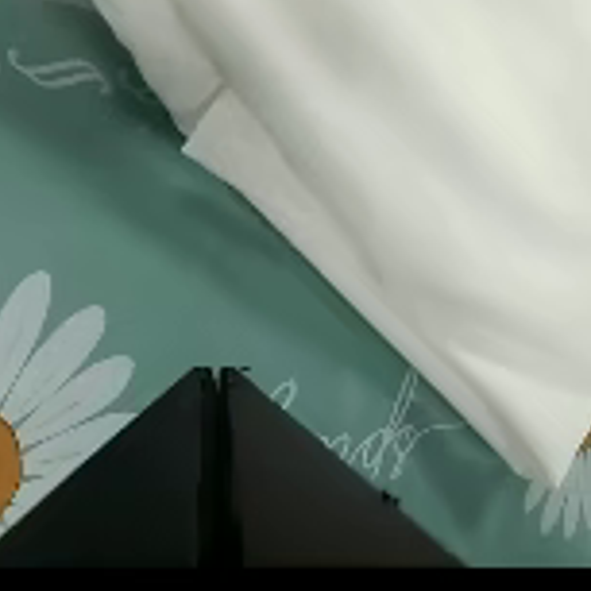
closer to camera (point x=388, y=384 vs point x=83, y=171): point x=83, y=171
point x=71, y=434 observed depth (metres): 0.270
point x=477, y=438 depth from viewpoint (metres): 0.404
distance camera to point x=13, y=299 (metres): 0.253
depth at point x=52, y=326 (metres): 0.262
